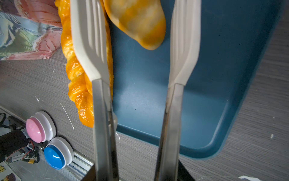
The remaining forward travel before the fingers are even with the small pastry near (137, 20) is 7cm.
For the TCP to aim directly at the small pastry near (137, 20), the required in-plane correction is 0cm right and 10cm up.
